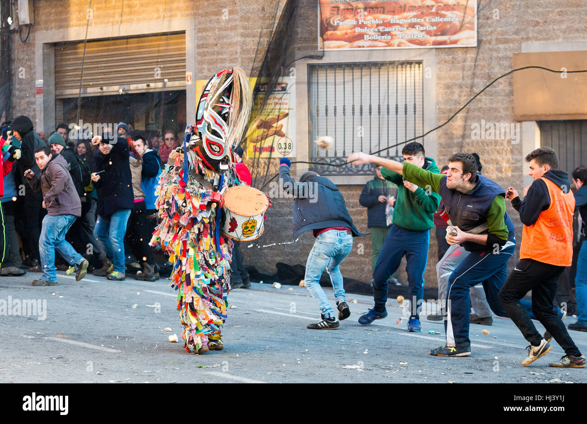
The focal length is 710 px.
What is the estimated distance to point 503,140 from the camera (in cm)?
1101

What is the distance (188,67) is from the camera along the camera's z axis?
1213cm

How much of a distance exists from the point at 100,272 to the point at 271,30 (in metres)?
4.66

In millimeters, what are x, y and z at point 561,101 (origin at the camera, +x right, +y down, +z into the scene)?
(4063, -1673, 10805)

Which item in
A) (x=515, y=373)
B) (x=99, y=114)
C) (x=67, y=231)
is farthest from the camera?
(x=99, y=114)

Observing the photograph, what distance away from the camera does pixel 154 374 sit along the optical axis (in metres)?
4.95

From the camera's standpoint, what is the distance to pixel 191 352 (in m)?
5.72

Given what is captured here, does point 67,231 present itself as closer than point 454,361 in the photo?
No

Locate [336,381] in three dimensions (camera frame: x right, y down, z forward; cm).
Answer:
(29, 116, 486)

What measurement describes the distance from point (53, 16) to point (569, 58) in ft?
29.8

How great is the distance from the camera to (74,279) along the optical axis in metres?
9.71

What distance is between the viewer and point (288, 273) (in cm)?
1098

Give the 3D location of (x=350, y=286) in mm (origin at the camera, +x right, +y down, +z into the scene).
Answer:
(841, 1099, 10562)

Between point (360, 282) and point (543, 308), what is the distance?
4978 millimetres

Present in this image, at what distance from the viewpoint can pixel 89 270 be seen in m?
10.7

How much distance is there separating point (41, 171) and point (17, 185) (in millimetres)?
943

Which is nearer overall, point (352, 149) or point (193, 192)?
point (193, 192)

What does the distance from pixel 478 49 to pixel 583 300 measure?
4610 millimetres

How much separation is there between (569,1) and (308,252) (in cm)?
552

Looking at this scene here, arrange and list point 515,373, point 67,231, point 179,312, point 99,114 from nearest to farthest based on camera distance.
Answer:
point 515,373, point 179,312, point 67,231, point 99,114

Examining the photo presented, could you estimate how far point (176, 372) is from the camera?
16.4 ft

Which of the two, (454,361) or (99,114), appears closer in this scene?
(454,361)

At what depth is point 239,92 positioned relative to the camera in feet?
19.2
